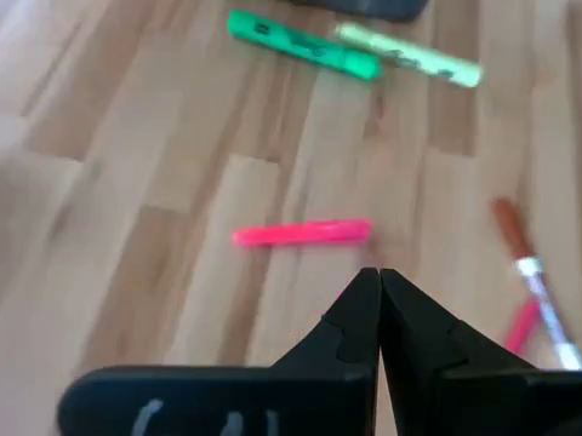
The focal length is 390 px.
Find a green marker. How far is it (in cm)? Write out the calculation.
Pixel: (250, 28)
Endpoints: (228, 20), (380, 70)
Apparent size = sqrt((380 - 228)^2 + (70 - 20)^2) = 160 px
Real size ≈ 12.2 cm
Depth = focal length * real size / apparent size = 390 * 12.2 / 160 = 29.7 cm
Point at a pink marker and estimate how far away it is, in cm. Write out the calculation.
Pixel: (338, 230)
Endpoints: (233, 235), (370, 230)
Apparent size = sqrt((370 - 233)^2 + (235 - 230)^2) = 137 px
Real size ≈ 8.7 cm
Depth = focal length * real size / apparent size = 390 * 8.7 / 137 = 24.8 cm
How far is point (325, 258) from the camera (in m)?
0.255
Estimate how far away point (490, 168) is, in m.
0.302
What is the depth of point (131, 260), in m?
0.234
